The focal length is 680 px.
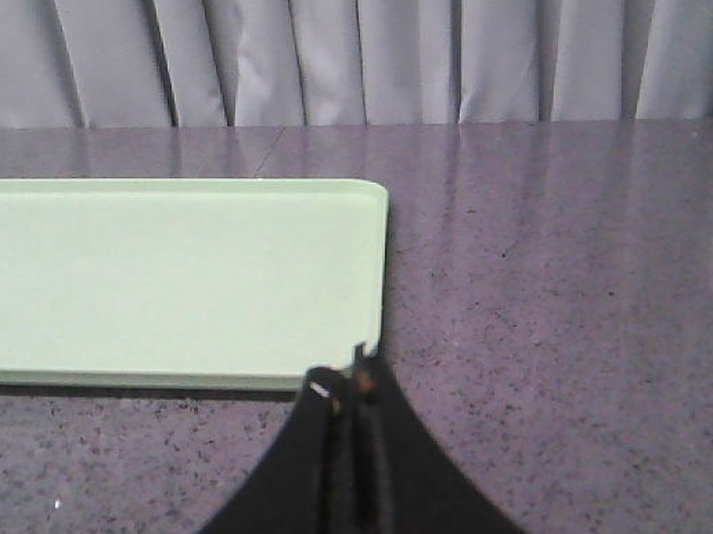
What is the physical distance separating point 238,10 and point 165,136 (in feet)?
0.51

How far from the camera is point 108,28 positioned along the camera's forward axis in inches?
28.08

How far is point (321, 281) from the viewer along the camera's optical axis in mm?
389

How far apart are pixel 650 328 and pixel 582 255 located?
0.09 meters

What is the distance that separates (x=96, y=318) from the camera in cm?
35.3

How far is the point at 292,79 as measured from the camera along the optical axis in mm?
742

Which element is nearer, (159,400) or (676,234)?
(159,400)

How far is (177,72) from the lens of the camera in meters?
0.74

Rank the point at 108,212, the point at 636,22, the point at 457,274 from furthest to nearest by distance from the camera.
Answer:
the point at 636,22
the point at 108,212
the point at 457,274

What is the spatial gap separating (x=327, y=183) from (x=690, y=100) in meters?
0.44

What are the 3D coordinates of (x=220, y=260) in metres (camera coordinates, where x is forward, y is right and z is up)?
(0.416, -0.083, 0.004)

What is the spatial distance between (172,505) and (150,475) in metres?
0.02

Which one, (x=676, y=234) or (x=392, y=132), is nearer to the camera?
(x=676, y=234)

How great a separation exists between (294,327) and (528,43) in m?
0.49

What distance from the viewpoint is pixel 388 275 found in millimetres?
400

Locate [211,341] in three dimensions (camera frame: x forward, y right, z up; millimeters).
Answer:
(333, -71, -36)

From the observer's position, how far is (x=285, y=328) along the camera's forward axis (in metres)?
0.34

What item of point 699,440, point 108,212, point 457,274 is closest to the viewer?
point 699,440

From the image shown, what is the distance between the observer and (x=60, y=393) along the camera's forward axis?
0.30m

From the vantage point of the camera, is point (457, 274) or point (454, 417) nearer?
point (454, 417)

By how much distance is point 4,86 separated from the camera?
75.3 cm

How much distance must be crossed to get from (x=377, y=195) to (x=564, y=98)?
328 millimetres

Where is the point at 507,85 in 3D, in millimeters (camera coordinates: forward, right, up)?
(722, 160, 193)
